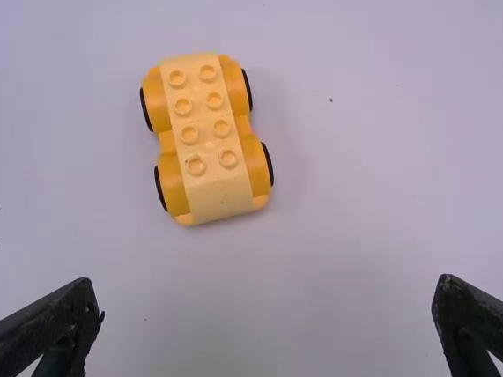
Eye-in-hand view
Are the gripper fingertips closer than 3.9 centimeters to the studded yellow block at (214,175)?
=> No
